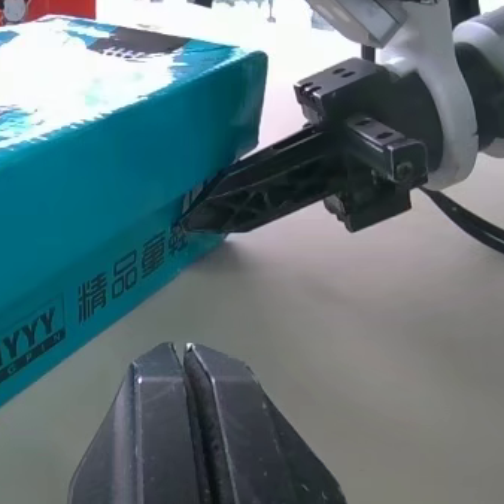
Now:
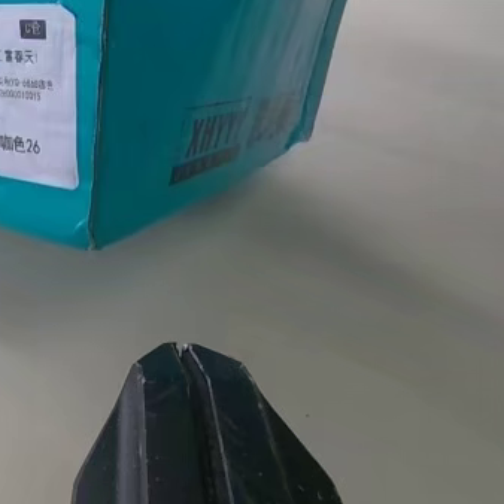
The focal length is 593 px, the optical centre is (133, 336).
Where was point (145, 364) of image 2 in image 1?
on the gripper
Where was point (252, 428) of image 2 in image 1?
on the gripper
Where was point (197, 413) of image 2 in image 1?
on the gripper
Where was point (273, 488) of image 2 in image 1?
on the gripper
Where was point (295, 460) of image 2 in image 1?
on the gripper
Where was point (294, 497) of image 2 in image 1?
on the gripper
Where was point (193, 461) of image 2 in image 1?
on the gripper
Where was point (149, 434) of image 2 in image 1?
on the gripper
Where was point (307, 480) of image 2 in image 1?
on the gripper
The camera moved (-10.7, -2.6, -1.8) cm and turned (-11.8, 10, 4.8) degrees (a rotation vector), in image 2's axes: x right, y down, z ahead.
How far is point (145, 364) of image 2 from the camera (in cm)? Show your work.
Same point in image 1: it moves with the camera, so can't triangulate
Depth: about 8.2 cm
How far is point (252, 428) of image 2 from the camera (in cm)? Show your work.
Same point in image 1: it moves with the camera, so can't triangulate
Depth: about 7.0 cm
